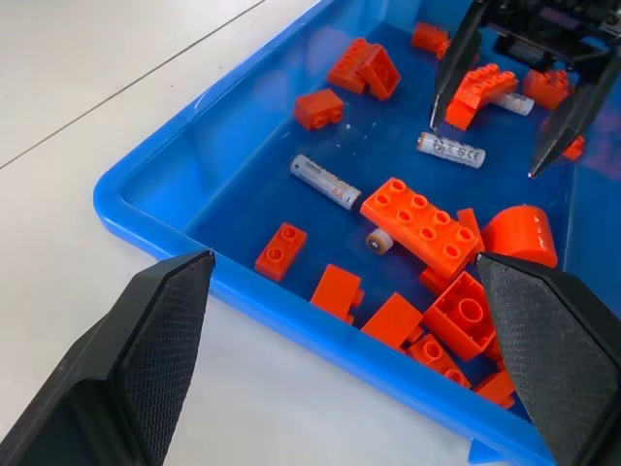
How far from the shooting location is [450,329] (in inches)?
7.07

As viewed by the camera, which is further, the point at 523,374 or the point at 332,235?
the point at 332,235

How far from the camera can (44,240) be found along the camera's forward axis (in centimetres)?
19.3

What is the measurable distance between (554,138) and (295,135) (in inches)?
5.97

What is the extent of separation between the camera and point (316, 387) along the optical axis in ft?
0.58

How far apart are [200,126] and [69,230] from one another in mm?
90

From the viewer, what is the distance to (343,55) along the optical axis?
0.30 m

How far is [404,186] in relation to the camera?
0.704ft

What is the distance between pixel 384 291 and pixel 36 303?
0.17 meters

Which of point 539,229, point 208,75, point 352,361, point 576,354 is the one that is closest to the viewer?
point 576,354

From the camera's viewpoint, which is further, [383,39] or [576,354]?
[383,39]

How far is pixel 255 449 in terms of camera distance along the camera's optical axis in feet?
0.53

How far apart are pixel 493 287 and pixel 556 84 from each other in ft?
0.99

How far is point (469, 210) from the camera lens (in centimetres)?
22.6

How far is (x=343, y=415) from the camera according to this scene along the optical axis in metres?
0.17

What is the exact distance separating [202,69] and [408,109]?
15.8cm

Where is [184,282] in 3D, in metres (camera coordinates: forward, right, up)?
(0.083, -0.027, -0.010)

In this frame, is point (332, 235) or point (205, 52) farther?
point (205, 52)

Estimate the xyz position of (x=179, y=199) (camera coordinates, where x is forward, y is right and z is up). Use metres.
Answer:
(0.192, -0.066, 0.019)

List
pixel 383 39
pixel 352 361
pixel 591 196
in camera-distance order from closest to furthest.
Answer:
pixel 352 361, pixel 591 196, pixel 383 39

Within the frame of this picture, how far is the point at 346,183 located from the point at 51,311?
164 millimetres

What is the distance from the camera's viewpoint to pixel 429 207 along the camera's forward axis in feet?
0.69

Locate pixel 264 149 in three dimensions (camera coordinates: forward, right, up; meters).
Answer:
(0.249, -0.031, 0.057)
